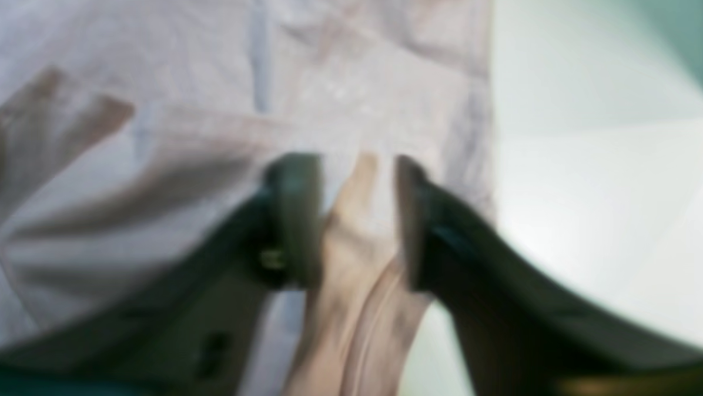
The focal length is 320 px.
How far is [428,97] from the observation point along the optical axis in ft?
0.564

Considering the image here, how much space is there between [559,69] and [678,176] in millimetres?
91

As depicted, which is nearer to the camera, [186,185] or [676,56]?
[186,185]

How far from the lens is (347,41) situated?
0.564 ft

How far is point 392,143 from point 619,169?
12.8 centimetres

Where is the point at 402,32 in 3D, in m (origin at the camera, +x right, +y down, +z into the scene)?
(0.028, -0.090, 0.175)

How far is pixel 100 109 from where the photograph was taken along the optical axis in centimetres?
15.7

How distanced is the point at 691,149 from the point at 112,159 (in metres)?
0.311

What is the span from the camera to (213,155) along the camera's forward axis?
0.471ft

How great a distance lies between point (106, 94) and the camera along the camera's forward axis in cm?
15.8

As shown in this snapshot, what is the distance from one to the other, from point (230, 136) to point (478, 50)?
0.458ft

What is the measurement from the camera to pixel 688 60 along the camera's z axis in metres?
0.189

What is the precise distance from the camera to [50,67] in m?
0.159

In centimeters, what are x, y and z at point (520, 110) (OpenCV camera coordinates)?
(9.3, -4.8, 17.5)

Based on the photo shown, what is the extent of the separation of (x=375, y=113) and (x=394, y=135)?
15 millimetres

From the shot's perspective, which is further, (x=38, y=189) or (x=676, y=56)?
(x=676, y=56)

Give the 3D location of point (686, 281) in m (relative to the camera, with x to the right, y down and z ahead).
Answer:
(0.184, 0.046, 0.170)

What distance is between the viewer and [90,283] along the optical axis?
137mm

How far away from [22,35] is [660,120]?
1.133ft

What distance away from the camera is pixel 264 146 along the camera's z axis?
0.509 feet
